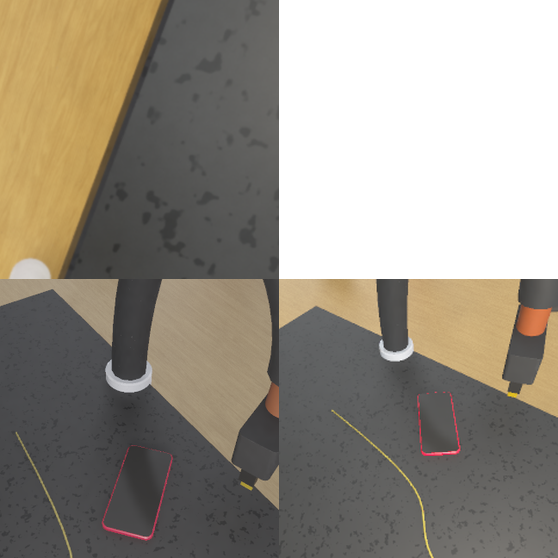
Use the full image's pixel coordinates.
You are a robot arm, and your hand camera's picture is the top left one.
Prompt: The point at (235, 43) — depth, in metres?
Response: 0.196 metres

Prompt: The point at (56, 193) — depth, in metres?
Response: 0.957 metres

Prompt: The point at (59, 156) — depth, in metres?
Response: 0.952 metres

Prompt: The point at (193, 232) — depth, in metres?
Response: 0.200 metres

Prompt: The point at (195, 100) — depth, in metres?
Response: 0.195 metres

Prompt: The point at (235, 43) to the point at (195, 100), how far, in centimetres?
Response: 2.7 centimetres

